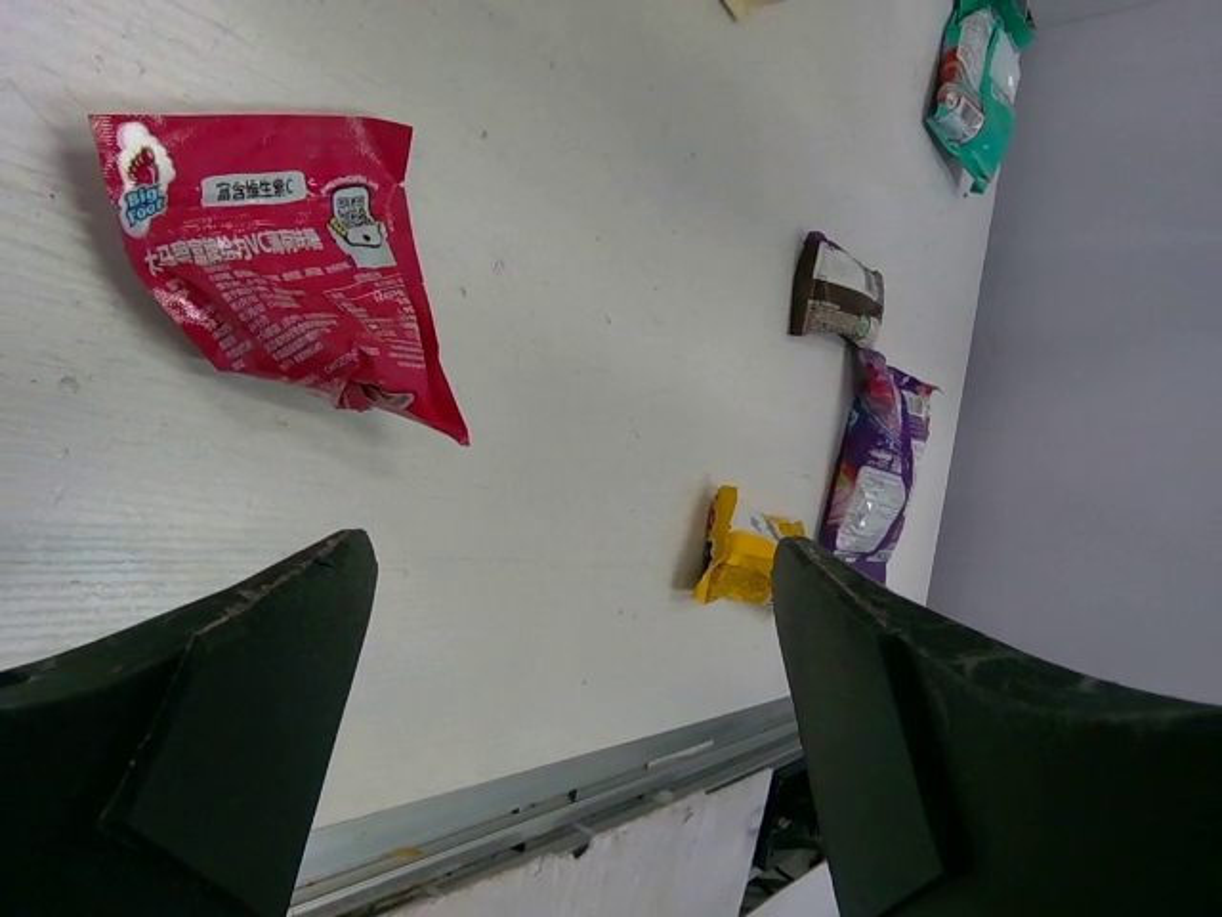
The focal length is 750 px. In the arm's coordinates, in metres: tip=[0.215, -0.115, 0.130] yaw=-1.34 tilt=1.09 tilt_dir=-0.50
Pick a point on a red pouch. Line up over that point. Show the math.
Red pouch: pixel (264, 224)
Going straight down, the gripper lands at: (271, 483)
Gap right in the picture ≈ -0.002 m
Gap up in the picture ≈ 0.072 m
Picture right, in the arm's axes = (cos(yaw), sin(yaw)) = (cos(-1.34), sin(-1.34)) = (0.229, -0.973)
Picture up, in the arm's axes = (-sin(yaw), cos(yaw)) = (0.973, 0.229)
Move = gap right * picture right + gap up * picture up = -0.002 * (0.229, -0.973) + 0.072 * (0.973, 0.229) = (0.070, 0.018) m
Target = tip + move = (0.215, -0.115) + (0.070, 0.018) = (0.285, -0.097) m
Distance to move = sqrt(0.070^2 + 0.018^2) = 0.072 m
Already lined up (within 0.02 m)? 0.072 >= 0.02, so no
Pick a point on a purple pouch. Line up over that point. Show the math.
Purple pouch: pixel (888, 419)
Going straight down, the gripper lands at: (271, 483)
Gap right in the picture ≈ 0.421 m
Gap up in the picture ≈ -0.011 m (measured in the arm's xy plane; from this camera angle, the point appears above the landing spot)
Picture right, in the arm's axes = (cos(yaw), sin(yaw)) = (cos(-1.34), sin(-1.34)) = (0.229, -0.973)
Picture up, in the arm's axes = (-sin(yaw), cos(yaw)) = (0.973, 0.229)
Move = gap right * picture right + gap up * picture up = 0.421 * (0.229, -0.973) + (-0.011) * (0.973, 0.229) = (0.086, -0.412) m
Target = tip + move = (0.215, -0.115) + (0.086, -0.412) = (0.301, -0.527) m
Distance to move = sqrt(0.086^2 + (-0.412)^2) = 0.421 m
Already lined up (within 0.02 m)? 0.421 >= 0.02, so no
